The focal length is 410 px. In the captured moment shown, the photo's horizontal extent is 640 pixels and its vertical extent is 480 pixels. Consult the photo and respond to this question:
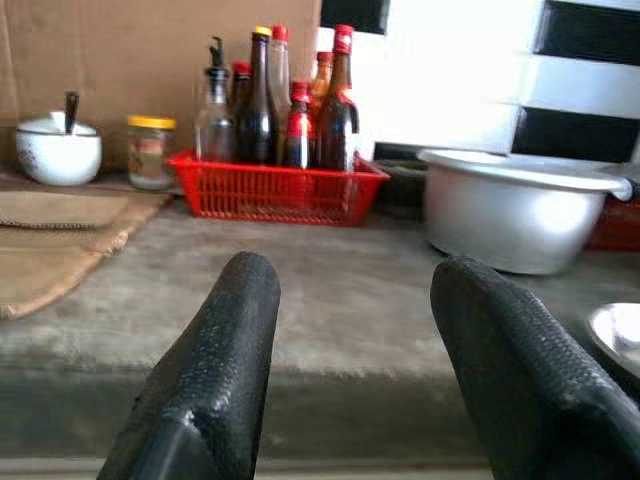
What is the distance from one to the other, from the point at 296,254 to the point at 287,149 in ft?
0.637

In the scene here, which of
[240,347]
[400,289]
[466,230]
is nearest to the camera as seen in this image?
[240,347]

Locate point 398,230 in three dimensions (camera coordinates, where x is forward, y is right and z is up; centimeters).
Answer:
(63.5, 12.0, 0.7)

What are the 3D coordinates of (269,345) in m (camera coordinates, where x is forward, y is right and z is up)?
(0.080, -0.010, -0.022)

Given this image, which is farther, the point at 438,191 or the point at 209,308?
the point at 438,191

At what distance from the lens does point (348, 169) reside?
1.988 ft

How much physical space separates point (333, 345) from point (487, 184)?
270 mm

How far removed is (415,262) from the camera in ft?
1.671

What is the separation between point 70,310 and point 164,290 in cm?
7.5

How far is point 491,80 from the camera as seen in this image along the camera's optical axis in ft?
2.636

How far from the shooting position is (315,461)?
304 millimetres

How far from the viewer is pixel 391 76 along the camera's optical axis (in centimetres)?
78.1

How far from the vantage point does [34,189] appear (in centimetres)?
62.0

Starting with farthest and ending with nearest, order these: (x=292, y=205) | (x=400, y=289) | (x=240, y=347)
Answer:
(x=292, y=205), (x=400, y=289), (x=240, y=347)

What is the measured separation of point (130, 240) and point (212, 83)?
0.248m

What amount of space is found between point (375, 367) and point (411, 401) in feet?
0.128

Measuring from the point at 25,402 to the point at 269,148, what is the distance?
1.456 ft

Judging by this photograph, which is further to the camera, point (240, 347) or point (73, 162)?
point (73, 162)

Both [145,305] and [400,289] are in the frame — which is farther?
[400,289]

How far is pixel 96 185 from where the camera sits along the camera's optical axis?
27.05 inches

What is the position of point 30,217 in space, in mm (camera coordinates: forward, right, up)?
(486, -350, 21)

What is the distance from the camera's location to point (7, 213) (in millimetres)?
478

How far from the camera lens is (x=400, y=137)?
2.684 feet
